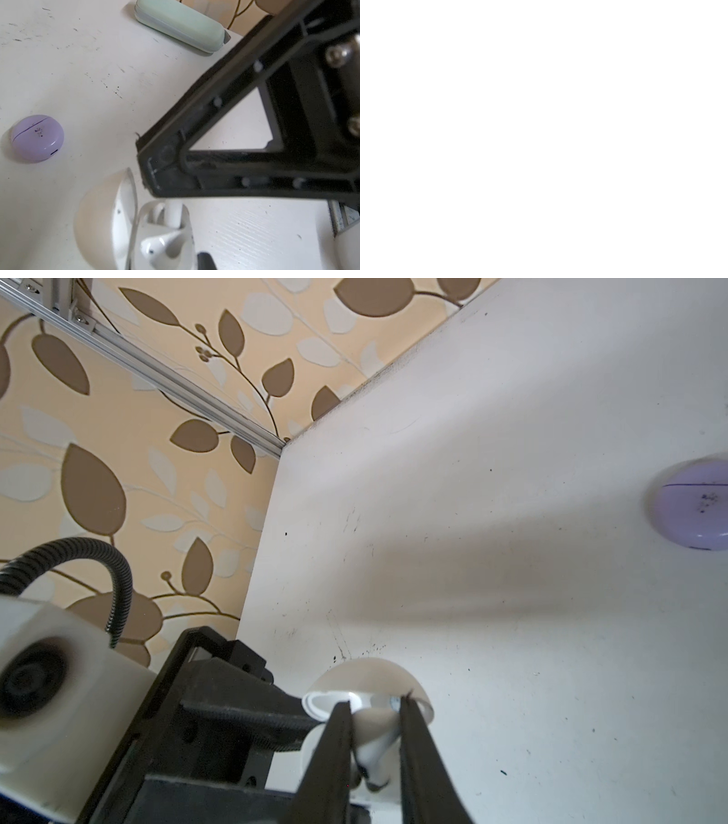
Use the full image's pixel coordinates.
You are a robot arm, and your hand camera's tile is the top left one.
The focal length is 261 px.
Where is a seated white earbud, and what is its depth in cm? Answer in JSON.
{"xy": [156, 246], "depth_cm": 8.5}
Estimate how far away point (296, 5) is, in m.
0.074
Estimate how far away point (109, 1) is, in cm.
53.3
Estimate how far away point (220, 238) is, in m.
0.277
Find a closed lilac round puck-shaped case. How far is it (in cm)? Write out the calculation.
Pixel: (37, 137)
Edge pixels: (31, 116), (42, 161)
Span in pixels = √((42 − 31)² + (161 − 116)²) = 46 px
True span ≈ 4.8 cm
Distance from the camera = focal length × true span / span in pixels = 261 × 4.8 / 46 = 27.2 cm
